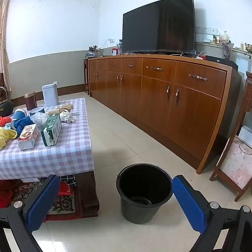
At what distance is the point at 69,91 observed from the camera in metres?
2.798

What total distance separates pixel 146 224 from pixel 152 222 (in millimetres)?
39

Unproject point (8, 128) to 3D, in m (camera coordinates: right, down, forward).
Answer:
(-0.493, -0.002, 0.406)

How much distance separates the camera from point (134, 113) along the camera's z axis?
1.450m

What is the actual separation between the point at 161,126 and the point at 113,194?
70.8 cm

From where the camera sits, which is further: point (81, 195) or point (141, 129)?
point (141, 129)

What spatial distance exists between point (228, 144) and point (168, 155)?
513 mm

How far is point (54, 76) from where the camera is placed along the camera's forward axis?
2.467 meters

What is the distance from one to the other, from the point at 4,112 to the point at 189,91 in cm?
119.2

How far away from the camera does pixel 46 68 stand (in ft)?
7.484

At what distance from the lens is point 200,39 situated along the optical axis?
3.086 ft

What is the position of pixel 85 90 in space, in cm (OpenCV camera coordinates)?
(-94.3, -83.2, 297.1)

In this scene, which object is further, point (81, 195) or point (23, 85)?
point (23, 85)

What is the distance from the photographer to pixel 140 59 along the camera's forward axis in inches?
45.67

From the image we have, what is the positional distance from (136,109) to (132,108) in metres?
0.070

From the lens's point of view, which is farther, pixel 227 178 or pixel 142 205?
pixel 227 178

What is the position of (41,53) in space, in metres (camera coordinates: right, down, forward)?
(-1.696, -1.565, 2.097)

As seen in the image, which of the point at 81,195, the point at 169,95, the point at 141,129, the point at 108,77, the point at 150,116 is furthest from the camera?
the point at 108,77

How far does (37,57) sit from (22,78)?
21.82 inches

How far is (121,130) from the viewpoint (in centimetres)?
139.6

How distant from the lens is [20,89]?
2.117 meters

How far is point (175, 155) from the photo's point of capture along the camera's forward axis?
106.4cm

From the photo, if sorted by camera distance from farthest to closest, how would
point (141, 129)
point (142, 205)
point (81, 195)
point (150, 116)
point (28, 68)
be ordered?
point (28, 68) → point (141, 129) → point (150, 116) → point (81, 195) → point (142, 205)
